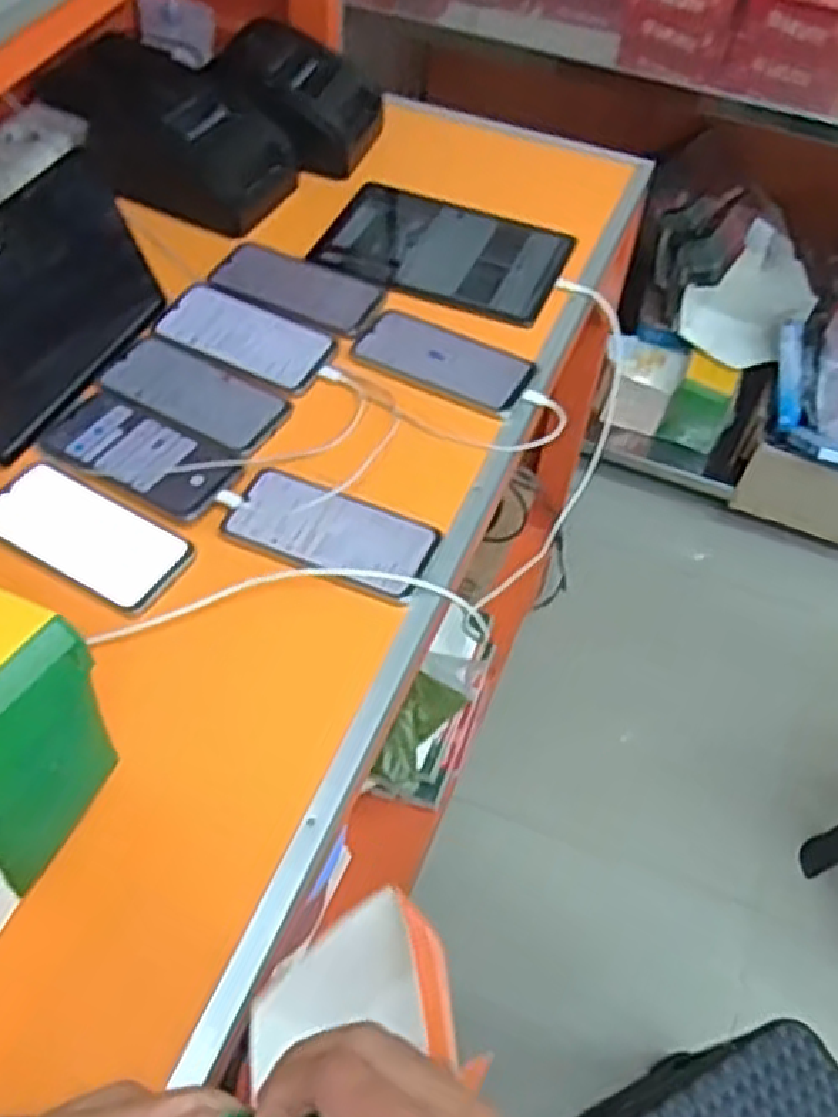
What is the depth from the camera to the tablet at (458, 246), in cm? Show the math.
Edges: (332, 224), (554, 285)
Physical size across the line of sight: about 24.3 cm
Size in the image = sqrt((554 - 332)^2 + (285 - 224)^2) = 230 px
Focal length: about 1010 px
Depth = focal length * physical size / size in the image = 1010 * 24.3 / 230 = 106.7 cm
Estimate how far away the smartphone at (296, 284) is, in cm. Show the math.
Edges: (222, 261), (369, 315)
Physical size across the line of sight: about 15.6 cm
Size in the image = sqrt((369 - 222)^2 + (315 - 261)^2) = 157 px
Depth = focal length * physical size / size in the image = 1010 * 15.6 / 157 = 100.4 cm
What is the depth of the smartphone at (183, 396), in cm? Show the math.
Edges: (120, 359), (272, 430)
Physical size across the line of sight: about 14.9 cm
Size in the image = sqrt((272 - 120)^2 + (430 - 359)^2) = 168 px
Depth = focal length * physical size / size in the image = 1010 * 14.9 / 168 = 89.6 cm
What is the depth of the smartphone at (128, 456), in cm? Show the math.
Edges: (66, 415), (220, 492)
Physical size across the line of sight: about 14.4 cm
Size in the image = sqrt((220 - 66)^2 + (492 - 415)^2) = 172 px
Depth = focal length * physical size / size in the image = 1010 * 14.4 / 172 = 84.6 cm
